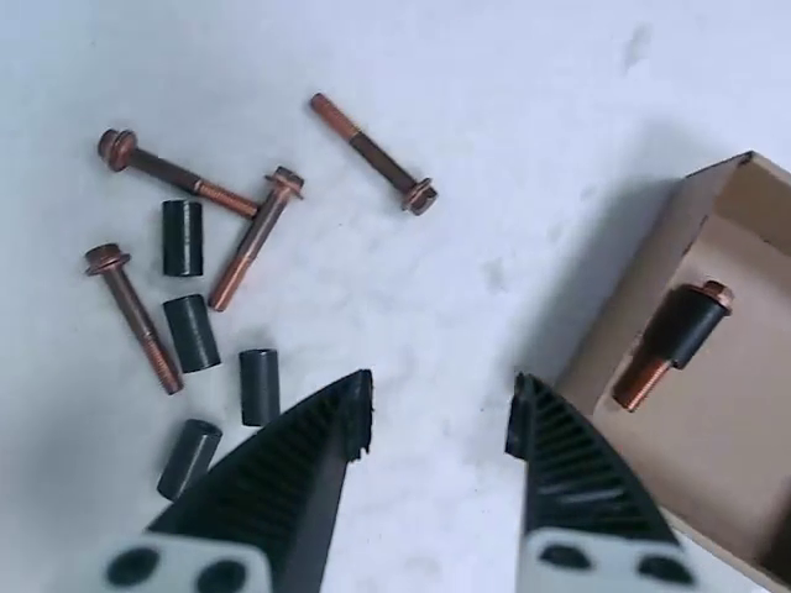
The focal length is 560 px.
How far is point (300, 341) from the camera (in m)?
0.258
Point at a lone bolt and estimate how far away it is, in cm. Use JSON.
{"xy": [372, 153], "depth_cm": 24.9}
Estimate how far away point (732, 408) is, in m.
0.271
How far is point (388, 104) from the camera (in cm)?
25.8
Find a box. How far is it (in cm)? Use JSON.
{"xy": [754, 433], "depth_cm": 27.2}
